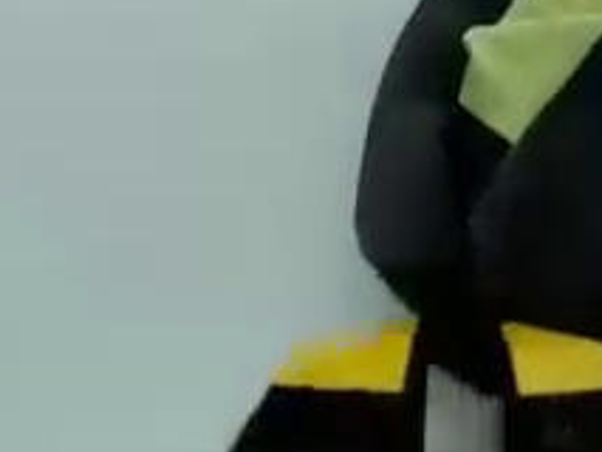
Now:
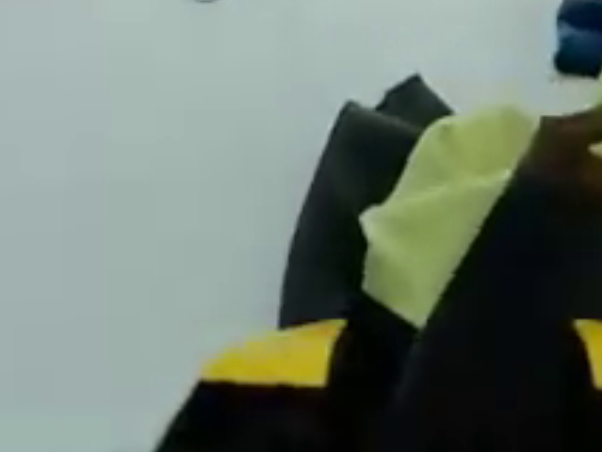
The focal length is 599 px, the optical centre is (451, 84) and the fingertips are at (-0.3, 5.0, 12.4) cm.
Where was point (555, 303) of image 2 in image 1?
out of view
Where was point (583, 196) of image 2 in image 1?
out of view
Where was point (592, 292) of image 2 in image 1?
out of view
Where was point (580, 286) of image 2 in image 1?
out of view
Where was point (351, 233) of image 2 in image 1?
[452, 54]
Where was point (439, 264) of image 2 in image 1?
[539, 84]
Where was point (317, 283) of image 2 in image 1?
[410, 110]
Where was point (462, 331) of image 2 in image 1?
[555, 156]
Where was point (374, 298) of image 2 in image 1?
[470, 110]
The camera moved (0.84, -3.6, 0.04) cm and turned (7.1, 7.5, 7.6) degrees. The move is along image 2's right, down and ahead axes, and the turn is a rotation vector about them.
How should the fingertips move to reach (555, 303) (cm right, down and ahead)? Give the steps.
Match in image 1: out of view, so can't triangulate
Depth by eye ≈ 17.3 cm
Right of the camera ≈ 3.2 cm
Down from the camera ≈ 6.7 cm
From the fingertips = (right, down, depth) - fingertips = (3.2, 6.7, 17.3) - (-0.3, 5.0, 12.4) = (3.5, 1.7, 4.9) cm
Is that point where the fingertips would close? no
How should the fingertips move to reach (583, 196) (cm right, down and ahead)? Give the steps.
Match in image 1: out of view, so can't triangulate
Depth by eye ≈ 20.6 cm
Right of the camera ≈ 4.7 cm
Down from the camera ≈ 4.0 cm
From the fingertips = (right, down, depth) - fingertips = (4.7, 4.0, 20.6) - (-0.3, 5.0, 12.4) = (5.0, -1.0, 8.2) cm
Is that point where the fingertips would close? no
